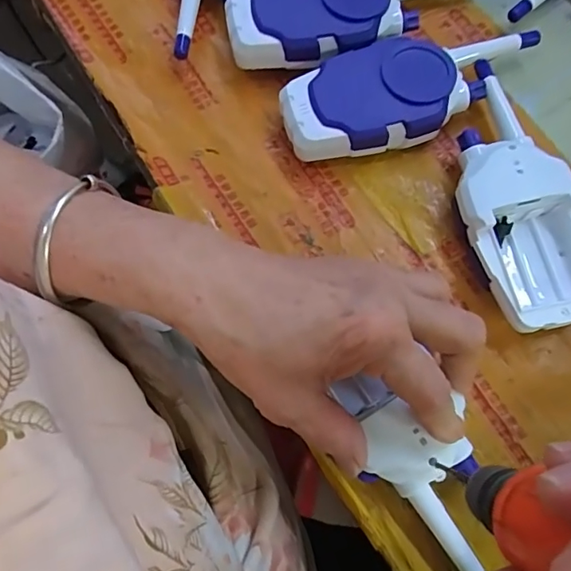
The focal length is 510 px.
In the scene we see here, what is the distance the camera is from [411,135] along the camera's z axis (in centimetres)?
30.9

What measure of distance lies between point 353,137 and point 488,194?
0.272ft

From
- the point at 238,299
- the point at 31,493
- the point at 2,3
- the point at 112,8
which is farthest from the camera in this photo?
the point at 2,3

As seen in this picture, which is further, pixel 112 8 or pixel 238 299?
pixel 112 8

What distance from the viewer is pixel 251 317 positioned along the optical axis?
0.20 metres

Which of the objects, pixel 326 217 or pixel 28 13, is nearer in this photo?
pixel 326 217

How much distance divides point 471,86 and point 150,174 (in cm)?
20.5

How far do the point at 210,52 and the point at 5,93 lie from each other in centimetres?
17.8

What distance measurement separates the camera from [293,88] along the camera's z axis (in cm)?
31.1

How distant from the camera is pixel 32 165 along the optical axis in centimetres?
24.6

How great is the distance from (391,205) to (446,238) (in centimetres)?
4.0

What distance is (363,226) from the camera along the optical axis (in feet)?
1.03

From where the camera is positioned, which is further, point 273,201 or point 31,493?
point 273,201

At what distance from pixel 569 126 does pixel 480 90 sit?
69 millimetres

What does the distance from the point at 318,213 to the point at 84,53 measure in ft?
0.66

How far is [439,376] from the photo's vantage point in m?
0.21

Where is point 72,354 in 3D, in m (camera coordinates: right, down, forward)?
(-0.094, 0.030, 0.225)

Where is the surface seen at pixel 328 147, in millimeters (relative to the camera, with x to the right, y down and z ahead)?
(26, -83, 306)

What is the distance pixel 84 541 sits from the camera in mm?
162

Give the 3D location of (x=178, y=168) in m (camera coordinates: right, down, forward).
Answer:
(-0.069, -0.075, 0.327)

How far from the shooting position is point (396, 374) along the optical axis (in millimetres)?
206

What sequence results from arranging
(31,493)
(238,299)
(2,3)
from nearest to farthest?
(31,493) → (238,299) → (2,3)

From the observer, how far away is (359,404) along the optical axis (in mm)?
270
